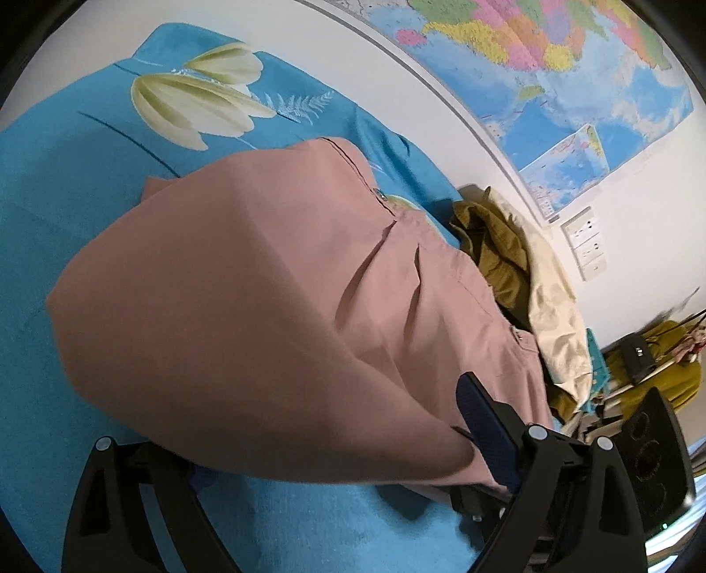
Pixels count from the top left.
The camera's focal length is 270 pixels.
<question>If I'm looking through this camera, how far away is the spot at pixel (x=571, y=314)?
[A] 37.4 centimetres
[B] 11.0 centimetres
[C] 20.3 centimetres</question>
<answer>A</answer>
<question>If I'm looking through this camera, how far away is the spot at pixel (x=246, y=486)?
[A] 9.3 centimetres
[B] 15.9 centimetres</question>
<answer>A</answer>
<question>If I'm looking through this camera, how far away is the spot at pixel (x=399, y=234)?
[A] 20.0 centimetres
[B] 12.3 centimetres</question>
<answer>A</answer>
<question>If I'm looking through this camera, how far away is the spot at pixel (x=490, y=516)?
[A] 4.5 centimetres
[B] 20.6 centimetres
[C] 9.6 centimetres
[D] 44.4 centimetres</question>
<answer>C</answer>
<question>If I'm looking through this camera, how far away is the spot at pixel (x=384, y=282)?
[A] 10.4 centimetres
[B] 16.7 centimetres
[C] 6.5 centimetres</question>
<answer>B</answer>
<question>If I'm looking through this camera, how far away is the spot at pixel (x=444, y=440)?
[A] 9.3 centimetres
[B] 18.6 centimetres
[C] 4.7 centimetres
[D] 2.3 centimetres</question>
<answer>A</answer>
